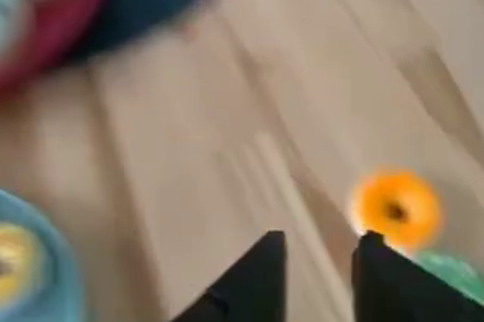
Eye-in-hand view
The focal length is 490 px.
1. Quick question: if the gripper goes left, does it move toward the tiny orange donut? Answer yes or no.
No
2. Would advancing the gripper 30 centimetres along its pointing direction leave the fingertips short of the point level with the tiny orange donut? Answer yes or no.
No
